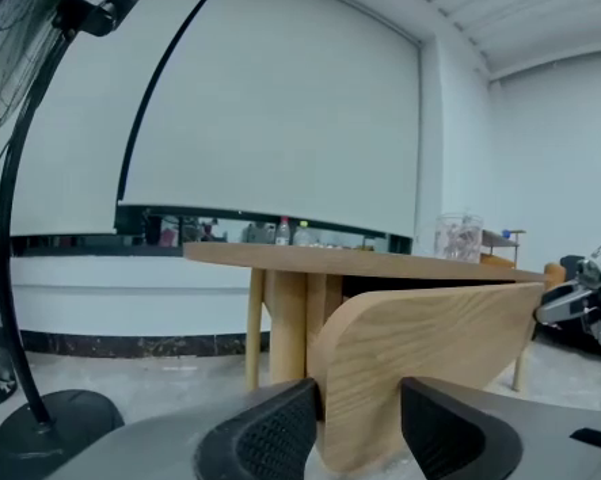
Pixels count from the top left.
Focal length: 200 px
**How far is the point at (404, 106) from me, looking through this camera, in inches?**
52.7 in

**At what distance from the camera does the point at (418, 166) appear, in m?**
1.367 m

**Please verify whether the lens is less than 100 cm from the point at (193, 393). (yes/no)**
Yes

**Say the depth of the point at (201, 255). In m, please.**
0.155 m

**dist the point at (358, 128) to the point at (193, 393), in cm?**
152.8 cm

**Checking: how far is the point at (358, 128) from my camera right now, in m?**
1.213 m

